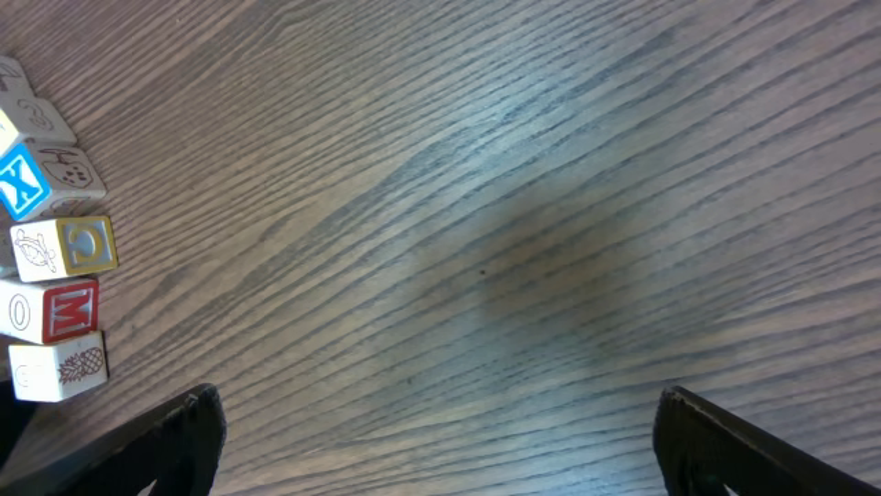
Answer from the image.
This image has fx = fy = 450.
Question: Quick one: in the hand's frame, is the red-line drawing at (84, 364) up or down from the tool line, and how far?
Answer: 0.091 m down

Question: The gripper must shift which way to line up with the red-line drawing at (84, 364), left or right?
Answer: Left

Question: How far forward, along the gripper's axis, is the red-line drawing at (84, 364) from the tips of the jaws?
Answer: About 0.124 m

